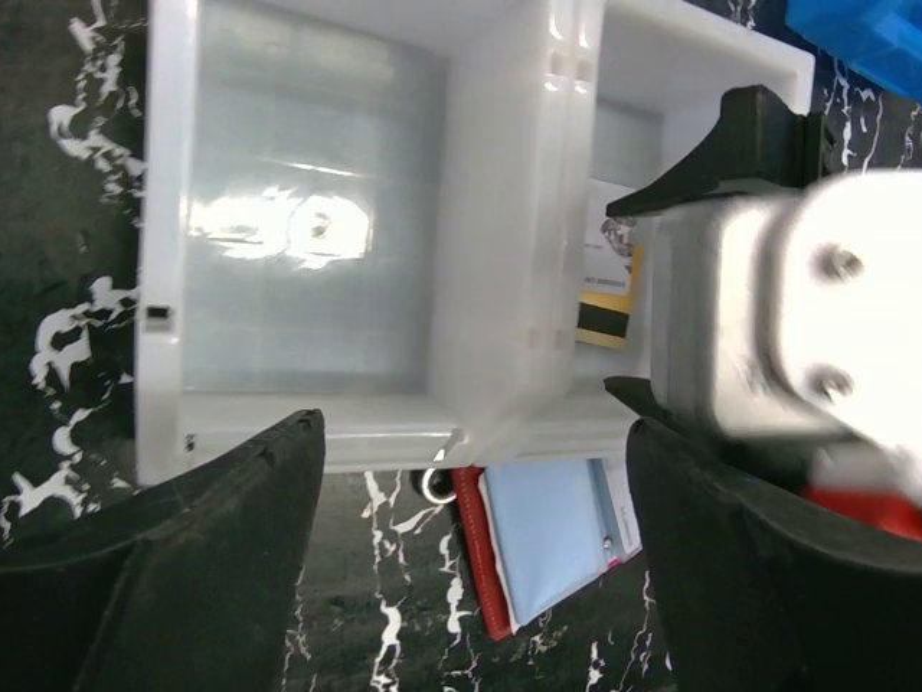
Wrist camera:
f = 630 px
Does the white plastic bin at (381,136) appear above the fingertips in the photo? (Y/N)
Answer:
Y
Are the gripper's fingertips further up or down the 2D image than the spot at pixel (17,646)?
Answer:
up
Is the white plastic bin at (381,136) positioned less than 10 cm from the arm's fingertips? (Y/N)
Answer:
N
